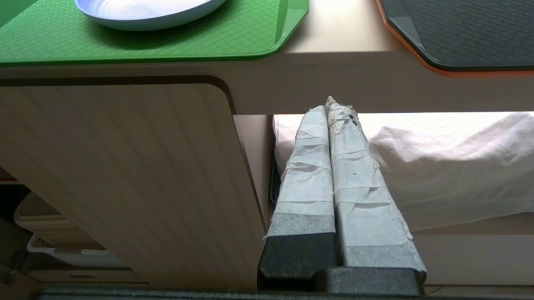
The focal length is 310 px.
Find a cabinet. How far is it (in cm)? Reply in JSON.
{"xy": [120, 171], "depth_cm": 49.1}
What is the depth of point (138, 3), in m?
0.40
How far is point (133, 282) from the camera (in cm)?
98.0
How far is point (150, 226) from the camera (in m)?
0.65
